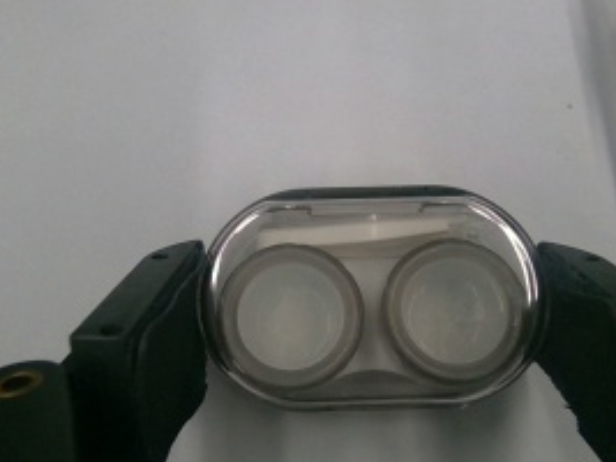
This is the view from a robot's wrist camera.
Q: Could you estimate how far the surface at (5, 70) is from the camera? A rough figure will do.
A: ~13 centimeters.
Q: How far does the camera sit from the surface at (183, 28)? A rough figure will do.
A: ~13 centimeters.
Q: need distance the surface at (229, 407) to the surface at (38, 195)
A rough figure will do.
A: ~7 centimeters.
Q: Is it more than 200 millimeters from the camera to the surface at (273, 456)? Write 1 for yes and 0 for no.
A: 0
